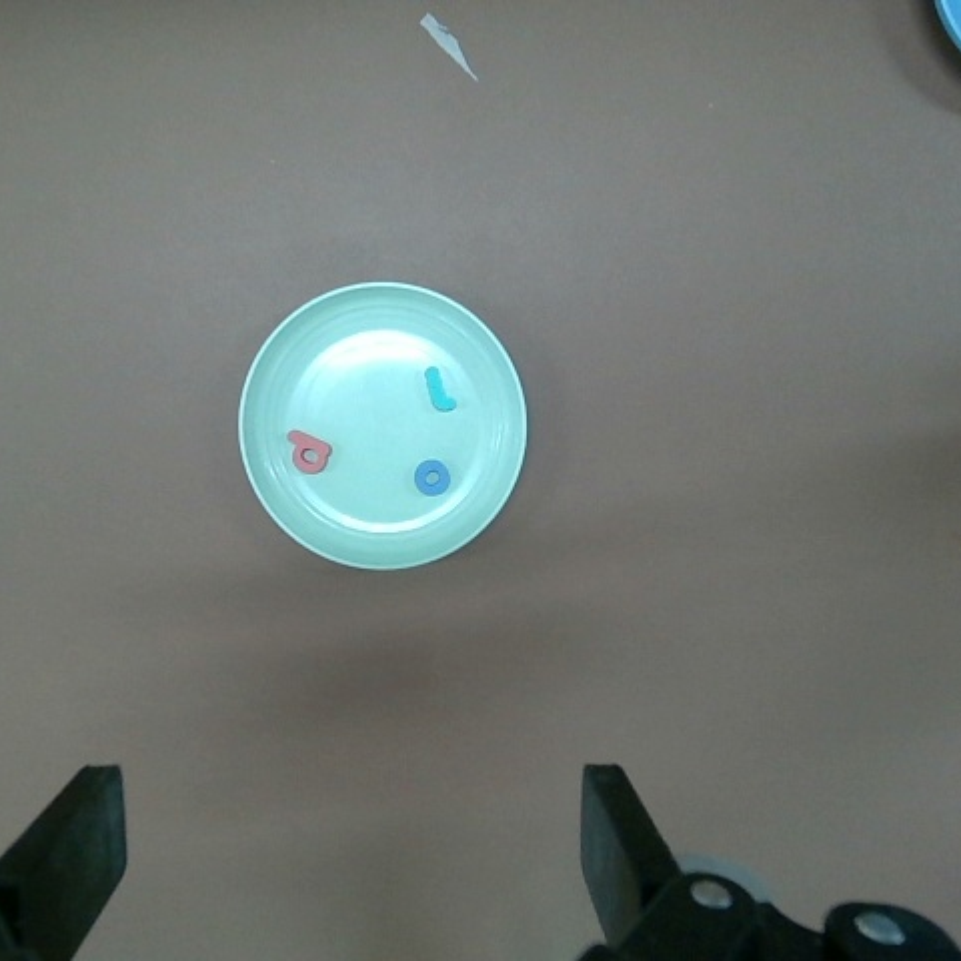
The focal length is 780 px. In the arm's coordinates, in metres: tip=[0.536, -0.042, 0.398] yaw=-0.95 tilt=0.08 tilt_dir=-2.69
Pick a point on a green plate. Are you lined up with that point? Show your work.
Green plate: pixel (383, 415)
Going straight down, the gripper lands at: (397, 483)
Gap right in the image ~ -0.009 m
Gap up in the image ~ 0.049 m
Image right, in the arm's axes = (cos(yaw), sin(yaw)) = (cos(-0.95), sin(-0.95)) = (0.582, -0.813)
Image up, in the arm's axes = (-sin(yaw), cos(yaw)) = (0.813, 0.582)
Move = gap right * image right + gap up * image up = -0.009 * (0.582, -0.813) + 0.049 * (0.813, 0.582) = (0.035, 0.036) m
Target = tip + move = (0.536, -0.042) + (0.035, 0.036) = (0.571, -0.006) m
Length of the move = sqrt(0.035**2 + 0.036**2) = 0.050 m
Lined up (within 0.02 m)? 0.050 >= 0.02, so no
